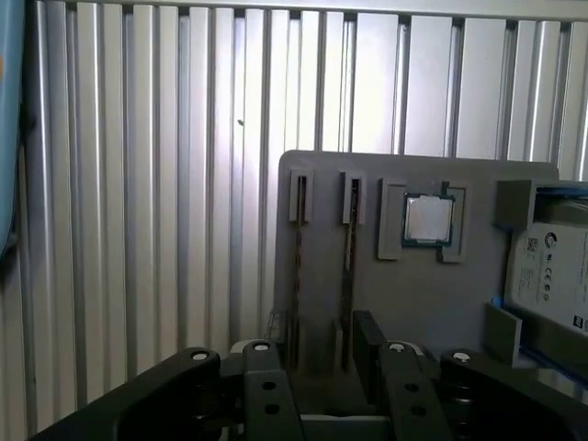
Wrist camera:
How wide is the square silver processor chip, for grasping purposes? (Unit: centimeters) 3.2
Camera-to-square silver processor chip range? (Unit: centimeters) 25.4
